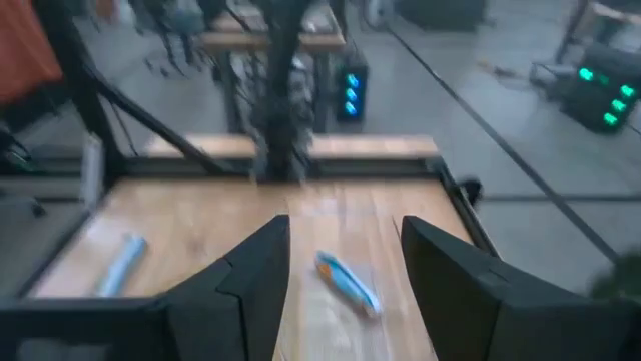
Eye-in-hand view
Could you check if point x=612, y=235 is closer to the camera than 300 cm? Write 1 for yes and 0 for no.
1
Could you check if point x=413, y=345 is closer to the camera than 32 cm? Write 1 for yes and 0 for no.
0
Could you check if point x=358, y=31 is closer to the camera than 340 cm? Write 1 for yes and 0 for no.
0
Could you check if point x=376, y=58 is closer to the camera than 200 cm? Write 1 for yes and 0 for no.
0
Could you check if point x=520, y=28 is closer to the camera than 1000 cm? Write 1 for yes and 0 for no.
1
